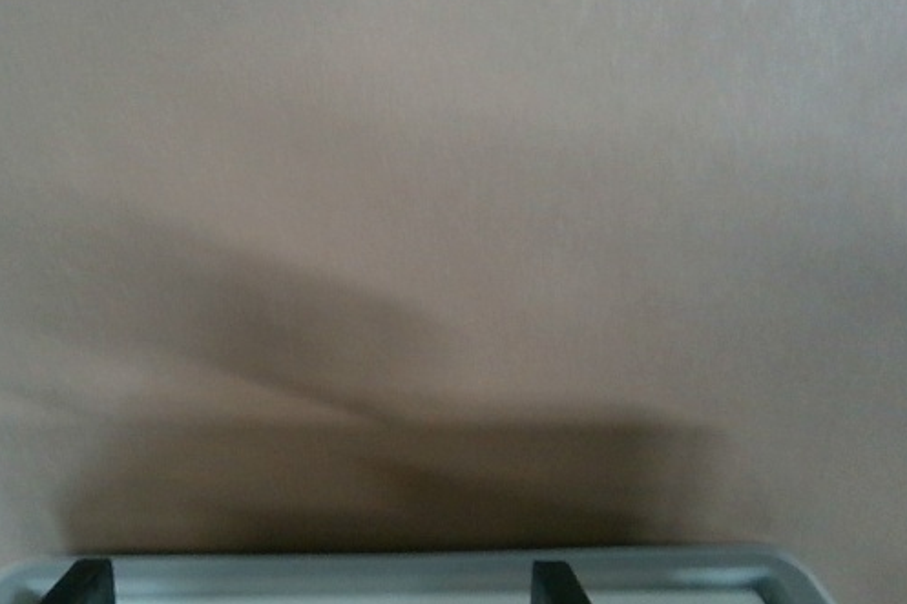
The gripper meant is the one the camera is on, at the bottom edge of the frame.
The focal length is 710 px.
Q1. whats the distance to the drawer at 400,577 from the gripper fingers
Tell me briefly.
A1. roughly 88 mm

